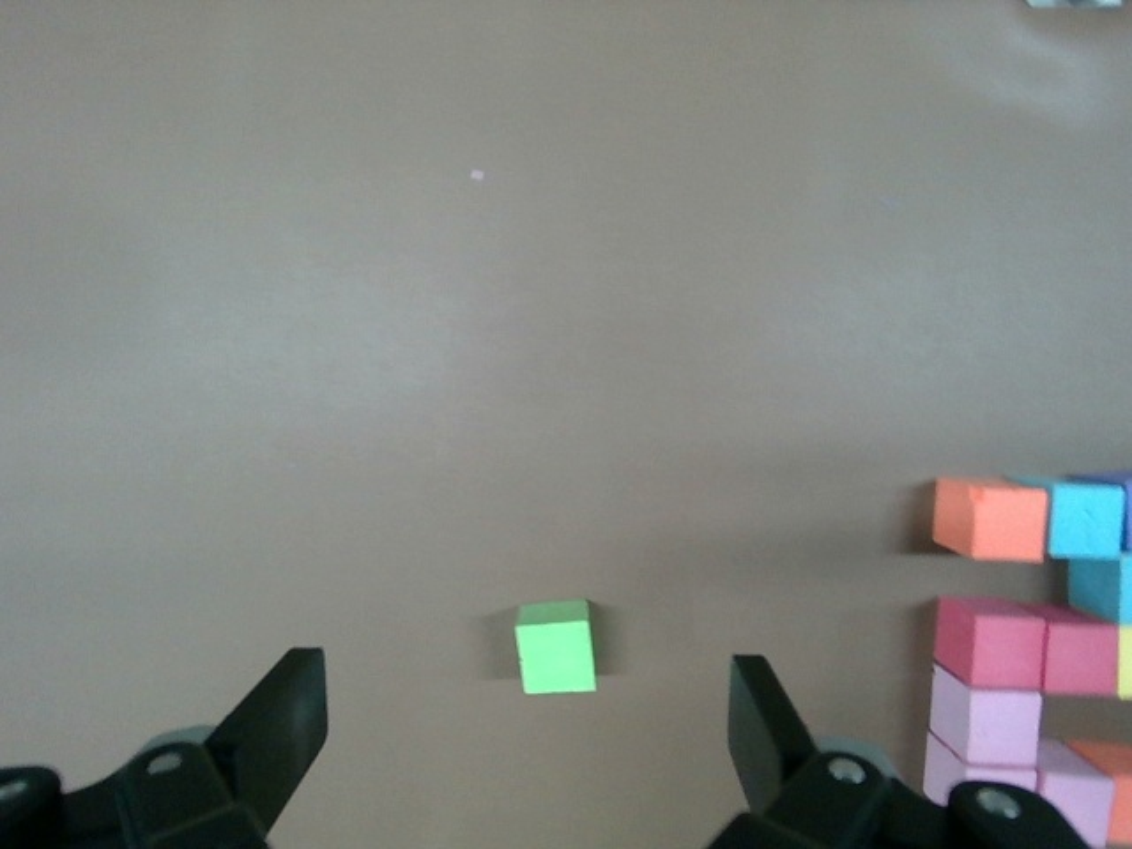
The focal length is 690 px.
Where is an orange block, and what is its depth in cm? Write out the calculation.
Location: (987, 520)
Edges: (988, 560), (992, 480)
Size in pixels = √((992 − 988)² + (560 − 480)²) = 80 px
Actual size ≈ 6.6 cm
Distance from the camera = focal length × actual size ÷ size in pixels = 690 × 6.6 ÷ 80 = 56.9 cm
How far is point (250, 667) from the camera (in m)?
0.626
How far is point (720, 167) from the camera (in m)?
0.603
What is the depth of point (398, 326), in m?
0.608
